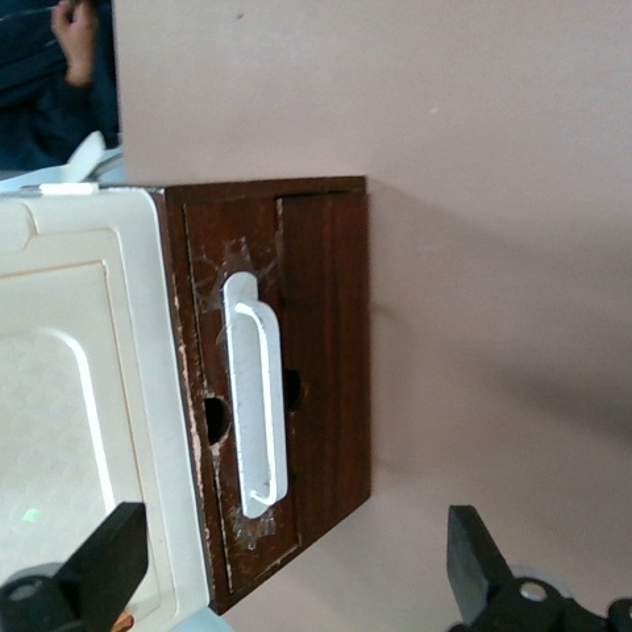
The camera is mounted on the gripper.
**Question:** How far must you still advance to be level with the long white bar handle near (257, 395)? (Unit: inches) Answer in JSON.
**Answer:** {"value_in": 9.1}

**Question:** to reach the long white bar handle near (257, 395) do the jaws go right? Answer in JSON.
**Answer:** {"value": false}

